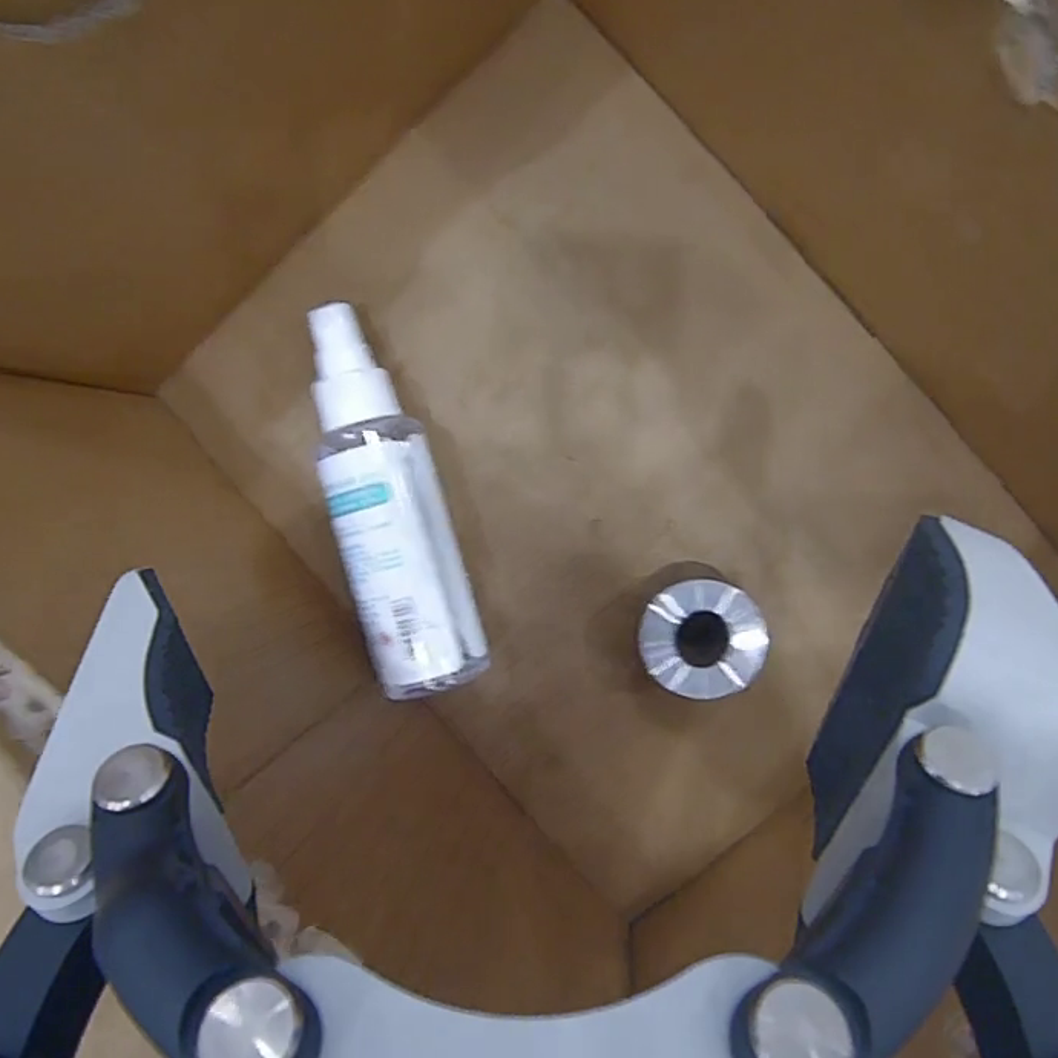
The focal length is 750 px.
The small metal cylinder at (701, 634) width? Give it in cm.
I'd put it at 4.0 centimetres.
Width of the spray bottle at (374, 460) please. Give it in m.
It measures about 0.037 metres.
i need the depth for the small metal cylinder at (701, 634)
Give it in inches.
It's 9.4 inches away.
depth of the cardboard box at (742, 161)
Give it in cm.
About 25.4 centimetres from the camera.
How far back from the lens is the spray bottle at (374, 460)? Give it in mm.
Approximately 248 millimetres.
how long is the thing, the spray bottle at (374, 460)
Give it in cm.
About 13.9 centimetres.
